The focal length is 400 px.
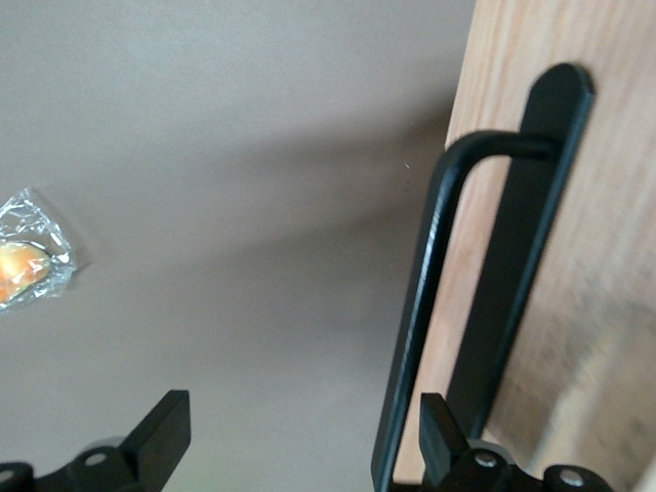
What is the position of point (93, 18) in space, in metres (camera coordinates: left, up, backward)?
(0.181, 0.178, -0.302)

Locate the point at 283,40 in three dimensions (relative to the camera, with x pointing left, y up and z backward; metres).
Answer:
(0.039, 0.172, -0.323)

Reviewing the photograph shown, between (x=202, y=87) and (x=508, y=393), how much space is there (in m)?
0.315

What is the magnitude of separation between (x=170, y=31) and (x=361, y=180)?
0.200 meters

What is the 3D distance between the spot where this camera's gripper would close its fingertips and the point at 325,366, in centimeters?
31.0

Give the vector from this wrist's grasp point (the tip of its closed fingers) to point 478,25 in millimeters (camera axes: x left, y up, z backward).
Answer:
(-77, 152, -11)

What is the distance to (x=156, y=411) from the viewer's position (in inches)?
5.00

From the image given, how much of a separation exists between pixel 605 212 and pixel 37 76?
390 millimetres

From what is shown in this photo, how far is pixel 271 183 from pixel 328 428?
1.060 ft

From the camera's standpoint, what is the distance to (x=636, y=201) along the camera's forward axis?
0.108m

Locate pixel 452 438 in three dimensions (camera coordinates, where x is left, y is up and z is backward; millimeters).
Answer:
(-35, -54, -115)

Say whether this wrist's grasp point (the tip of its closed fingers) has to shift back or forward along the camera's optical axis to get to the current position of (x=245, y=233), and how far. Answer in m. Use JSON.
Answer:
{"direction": "forward", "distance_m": 0.222}

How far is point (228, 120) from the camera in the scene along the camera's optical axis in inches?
13.49

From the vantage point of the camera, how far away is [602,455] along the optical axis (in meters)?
0.115

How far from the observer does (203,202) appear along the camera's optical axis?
0.368m

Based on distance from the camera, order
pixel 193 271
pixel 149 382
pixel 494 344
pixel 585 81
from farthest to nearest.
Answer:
pixel 149 382 > pixel 193 271 > pixel 494 344 > pixel 585 81

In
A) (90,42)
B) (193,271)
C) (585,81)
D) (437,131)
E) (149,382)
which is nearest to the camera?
(585,81)

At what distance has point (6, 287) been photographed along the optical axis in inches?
13.49

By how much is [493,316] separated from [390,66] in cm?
26.2

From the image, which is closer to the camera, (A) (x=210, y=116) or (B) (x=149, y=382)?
(A) (x=210, y=116)

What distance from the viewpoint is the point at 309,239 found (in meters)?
0.396

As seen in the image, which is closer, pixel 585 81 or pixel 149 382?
pixel 585 81

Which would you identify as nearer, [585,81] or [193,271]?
[585,81]

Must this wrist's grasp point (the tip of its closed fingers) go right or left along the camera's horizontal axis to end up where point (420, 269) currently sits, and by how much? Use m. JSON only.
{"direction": "right", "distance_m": 0.040}

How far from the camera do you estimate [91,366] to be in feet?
1.391

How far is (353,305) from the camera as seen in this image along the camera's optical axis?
17.08 inches

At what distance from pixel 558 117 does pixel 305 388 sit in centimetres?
41.5
